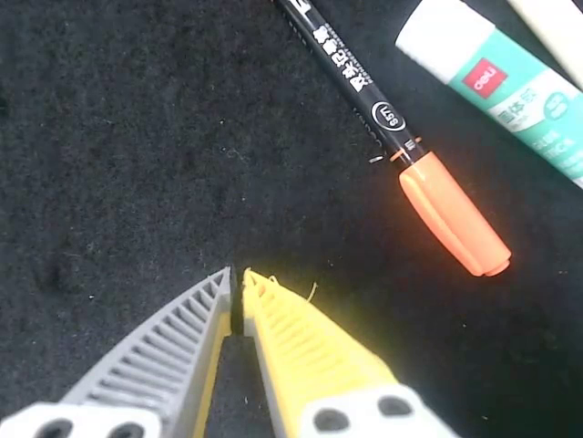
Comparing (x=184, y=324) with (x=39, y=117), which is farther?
(x=39, y=117)

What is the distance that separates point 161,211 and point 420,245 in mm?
86

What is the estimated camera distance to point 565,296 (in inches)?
5.04

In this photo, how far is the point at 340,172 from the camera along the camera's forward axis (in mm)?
136

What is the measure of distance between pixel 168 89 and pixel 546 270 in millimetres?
135

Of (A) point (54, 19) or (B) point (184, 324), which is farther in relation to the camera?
(A) point (54, 19)

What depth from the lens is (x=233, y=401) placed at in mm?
134

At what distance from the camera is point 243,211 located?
5.40 inches

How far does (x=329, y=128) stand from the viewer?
13.7 centimetres

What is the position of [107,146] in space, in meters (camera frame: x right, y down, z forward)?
(-0.059, -0.023, 0.142)

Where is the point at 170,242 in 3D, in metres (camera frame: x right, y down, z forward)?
(-0.037, 0.009, 0.138)

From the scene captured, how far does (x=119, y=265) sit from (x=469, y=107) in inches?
4.96

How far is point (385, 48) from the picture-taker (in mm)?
138

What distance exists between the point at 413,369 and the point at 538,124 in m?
0.08

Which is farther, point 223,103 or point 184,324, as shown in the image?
point 223,103

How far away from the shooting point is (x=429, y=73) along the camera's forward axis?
136 mm

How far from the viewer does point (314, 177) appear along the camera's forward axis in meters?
0.14

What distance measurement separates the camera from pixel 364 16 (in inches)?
5.46

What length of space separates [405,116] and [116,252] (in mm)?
106

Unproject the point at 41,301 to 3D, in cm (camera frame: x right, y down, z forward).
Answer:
(-8.1, 2.9, 14.1)
